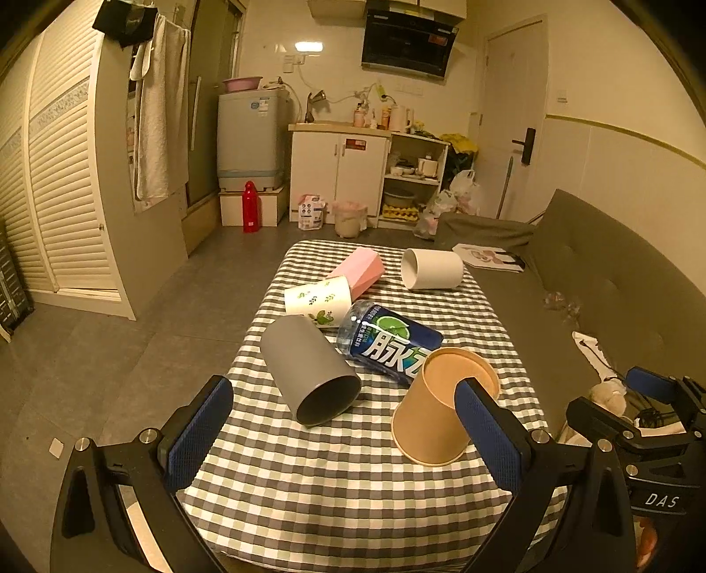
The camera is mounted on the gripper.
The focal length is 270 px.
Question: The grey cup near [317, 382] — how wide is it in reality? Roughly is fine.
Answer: approx. 64 mm

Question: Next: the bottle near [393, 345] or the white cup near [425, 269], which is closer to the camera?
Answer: the bottle

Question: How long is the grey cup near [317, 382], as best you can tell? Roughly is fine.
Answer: approx. 116 mm

